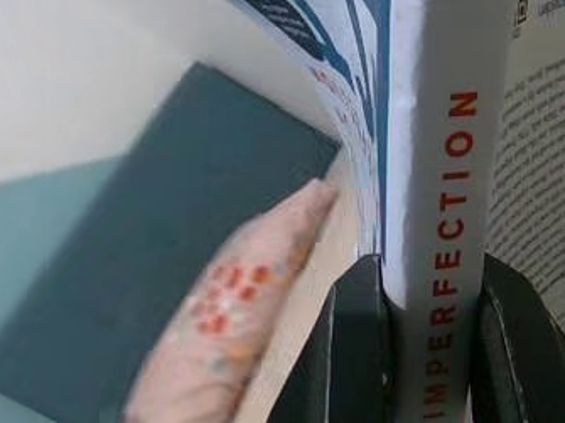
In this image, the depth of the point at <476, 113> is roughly 73 mm.
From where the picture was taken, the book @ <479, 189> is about 78 mm away.
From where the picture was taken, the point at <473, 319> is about 86 mm away.
